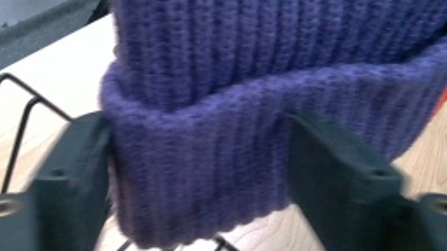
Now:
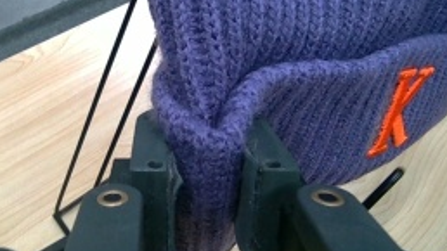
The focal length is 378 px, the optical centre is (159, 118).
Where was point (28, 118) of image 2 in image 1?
out of view
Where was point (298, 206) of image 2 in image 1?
on the gripper
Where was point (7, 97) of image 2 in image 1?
out of view
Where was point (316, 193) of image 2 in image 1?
on the gripper
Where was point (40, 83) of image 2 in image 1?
out of view
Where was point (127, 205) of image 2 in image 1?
on the gripper
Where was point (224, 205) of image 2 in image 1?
on the gripper
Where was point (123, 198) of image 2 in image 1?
on the gripper
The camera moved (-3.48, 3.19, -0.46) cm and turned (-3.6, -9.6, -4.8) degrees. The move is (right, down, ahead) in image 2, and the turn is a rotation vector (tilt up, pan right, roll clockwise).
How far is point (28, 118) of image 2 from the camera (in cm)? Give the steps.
Same point in image 1: out of view, so can't triangulate
Estimated depth ≈ 37.4 cm
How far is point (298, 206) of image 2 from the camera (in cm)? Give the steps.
Same point in image 1: it moves with the camera, so can't triangulate
Estimated depth ≈ 6.7 cm
